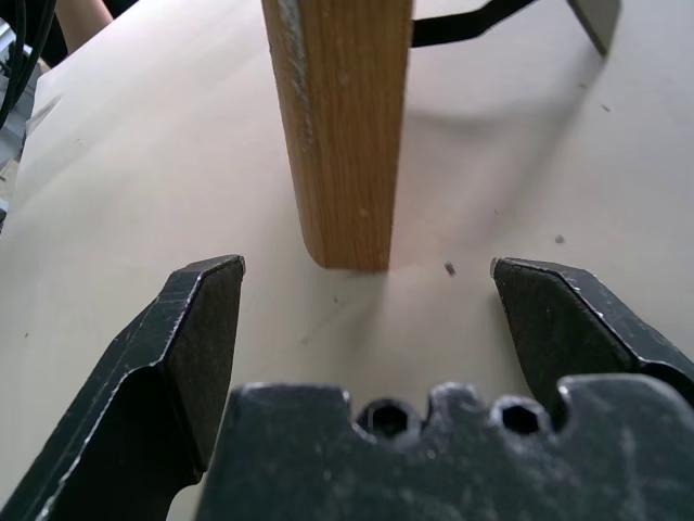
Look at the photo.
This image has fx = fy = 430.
[request] Compare the depth of the point at (x=321, y=173) and the point at (x=591, y=92). Which is farther? Reply in plain English.
[reply] That would be the point at (x=591, y=92).
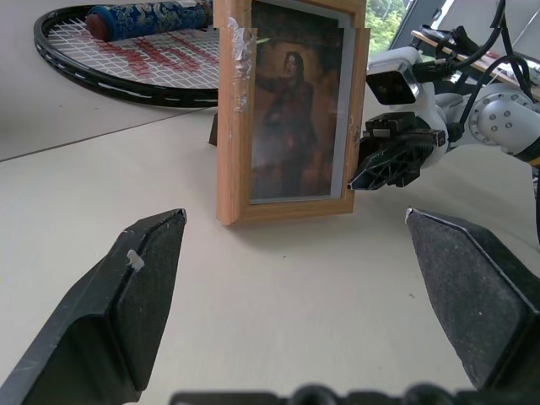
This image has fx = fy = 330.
[request] Compare the depth of the point at (x=315, y=309) and the point at (x=204, y=94). Which is farther? Reply in plain English.
[reply] That would be the point at (x=204, y=94).
